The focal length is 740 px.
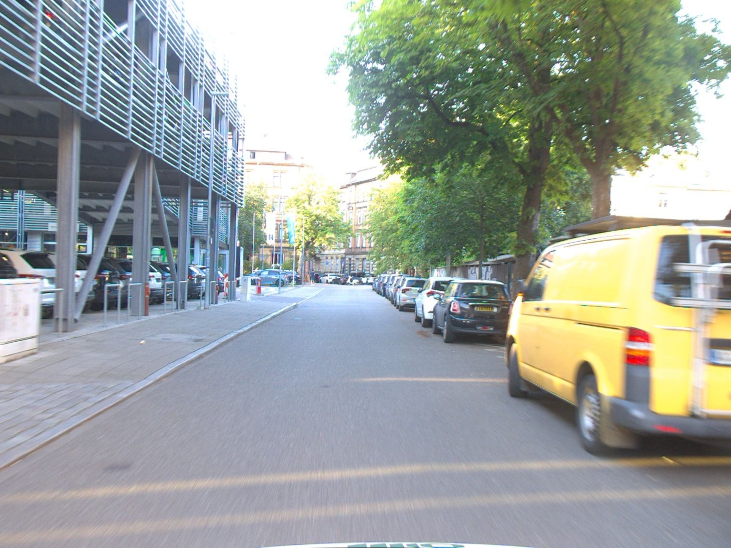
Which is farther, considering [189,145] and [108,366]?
[189,145]

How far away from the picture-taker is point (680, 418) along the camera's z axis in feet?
18.6

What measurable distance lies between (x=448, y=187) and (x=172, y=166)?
1052 centimetres

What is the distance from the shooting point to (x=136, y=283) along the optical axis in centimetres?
2029

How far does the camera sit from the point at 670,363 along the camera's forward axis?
5.80m

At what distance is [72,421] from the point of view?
24.1ft

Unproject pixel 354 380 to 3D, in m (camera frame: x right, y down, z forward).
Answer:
(-0.16, 1.43, 10.40)

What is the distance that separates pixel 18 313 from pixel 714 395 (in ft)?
30.6

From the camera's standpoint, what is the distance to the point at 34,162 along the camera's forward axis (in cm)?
2539

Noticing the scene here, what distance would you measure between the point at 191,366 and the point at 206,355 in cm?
144

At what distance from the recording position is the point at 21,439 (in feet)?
21.6

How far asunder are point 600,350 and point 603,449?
0.83m

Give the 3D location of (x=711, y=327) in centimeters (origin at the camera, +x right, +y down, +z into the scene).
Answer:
(250, 37, 533)

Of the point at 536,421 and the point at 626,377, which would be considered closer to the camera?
the point at 626,377

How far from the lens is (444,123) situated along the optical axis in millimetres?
22787

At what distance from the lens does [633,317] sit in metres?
5.90

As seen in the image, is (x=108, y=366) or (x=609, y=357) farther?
(x=108, y=366)

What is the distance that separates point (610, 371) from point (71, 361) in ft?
26.7

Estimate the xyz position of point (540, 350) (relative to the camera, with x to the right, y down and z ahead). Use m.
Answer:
(1.99, 0.83, 8.40)

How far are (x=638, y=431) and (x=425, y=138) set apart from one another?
20680 mm

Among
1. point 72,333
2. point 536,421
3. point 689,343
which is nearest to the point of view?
point 689,343

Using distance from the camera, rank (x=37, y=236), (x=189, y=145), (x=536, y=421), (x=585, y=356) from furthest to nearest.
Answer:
(x=37, y=236), (x=189, y=145), (x=536, y=421), (x=585, y=356)

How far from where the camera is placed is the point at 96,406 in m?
8.18
